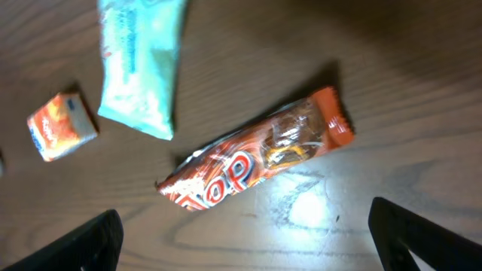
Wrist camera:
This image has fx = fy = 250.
Query: Is the robot's tool lined up with the packet @ x=305, y=130, allowing 0.03 metres of error? True or false?
Result: false
Query: How far past the fingertips, in the pointing direction, is the packet @ x=305, y=130? Roughly is fine.
Result: about 0.08 metres
